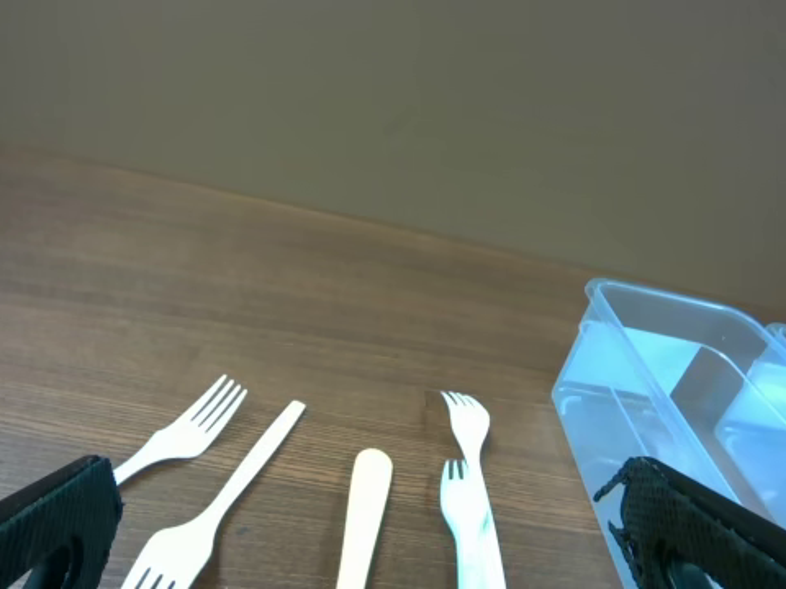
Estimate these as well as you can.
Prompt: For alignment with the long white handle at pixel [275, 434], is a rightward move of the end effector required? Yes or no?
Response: No

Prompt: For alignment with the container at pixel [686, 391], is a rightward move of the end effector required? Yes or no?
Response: Yes

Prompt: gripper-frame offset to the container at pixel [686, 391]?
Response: The TCP reaches the container at pixel [686, 391] after a tool-frame translation of 0.248 m to the right, 0.179 m down and 0.271 m forward.

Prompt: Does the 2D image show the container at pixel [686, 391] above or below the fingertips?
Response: The container at pixel [686, 391] appears above the fingertips in the 2D image.

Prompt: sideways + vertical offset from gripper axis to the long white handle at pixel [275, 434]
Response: Aligning the claw with the long white handle at pixel [275, 434] in the gripper's own frame takes 0.058 m to the left and 0.143 m down.

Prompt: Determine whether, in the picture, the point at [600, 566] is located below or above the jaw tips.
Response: In the picture, the point at [600, 566] is below the jaw tips.

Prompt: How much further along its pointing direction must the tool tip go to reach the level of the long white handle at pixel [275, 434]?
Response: The long white handle at pixel [275, 434] lies ahead of the gripper tips, along the gripper axis, by 0.180 m.

